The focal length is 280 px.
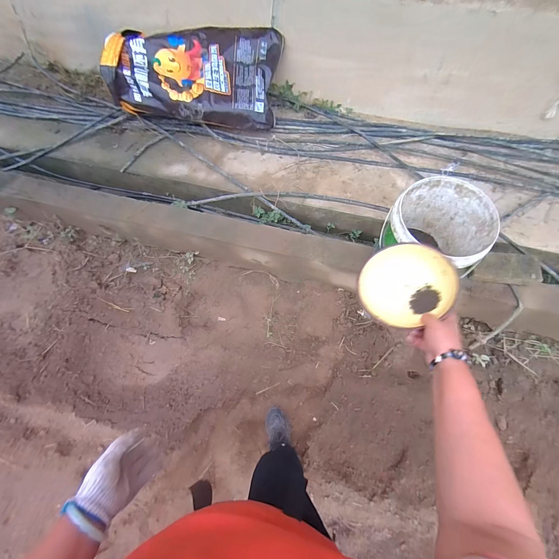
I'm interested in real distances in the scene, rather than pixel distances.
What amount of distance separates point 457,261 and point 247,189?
926 millimetres

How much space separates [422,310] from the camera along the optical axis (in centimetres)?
57.2

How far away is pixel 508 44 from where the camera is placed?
1253 mm

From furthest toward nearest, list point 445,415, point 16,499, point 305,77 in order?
point 305,77 > point 16,499 > point 445,415

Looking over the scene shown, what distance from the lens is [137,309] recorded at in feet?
4.502

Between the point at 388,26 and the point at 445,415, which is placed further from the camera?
the point at 388,26

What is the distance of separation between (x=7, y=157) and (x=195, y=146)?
102.7cm

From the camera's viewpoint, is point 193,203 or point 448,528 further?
point 193,203

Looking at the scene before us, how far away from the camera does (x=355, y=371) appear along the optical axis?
4.039 ft

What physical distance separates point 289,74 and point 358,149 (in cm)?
54.0

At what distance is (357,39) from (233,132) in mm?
726

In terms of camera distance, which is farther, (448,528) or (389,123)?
(389,123)

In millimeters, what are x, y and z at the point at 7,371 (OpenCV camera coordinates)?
(-1222, 419, 1249)

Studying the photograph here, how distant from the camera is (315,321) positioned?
51.91 inches

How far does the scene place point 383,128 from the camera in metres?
1.464

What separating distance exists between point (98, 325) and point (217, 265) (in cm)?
65.3

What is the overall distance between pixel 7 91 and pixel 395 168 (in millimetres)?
2231

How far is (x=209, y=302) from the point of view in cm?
142.6

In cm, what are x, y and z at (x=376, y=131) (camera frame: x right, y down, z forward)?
(49.2, -75.0, 145.7)

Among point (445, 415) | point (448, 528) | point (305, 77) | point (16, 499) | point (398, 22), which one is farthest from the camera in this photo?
point (305, 77)

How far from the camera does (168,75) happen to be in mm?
1308

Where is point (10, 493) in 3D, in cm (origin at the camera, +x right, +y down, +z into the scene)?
(-107.6, 85.9, 110.1)

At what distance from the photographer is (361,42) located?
1.367 meters
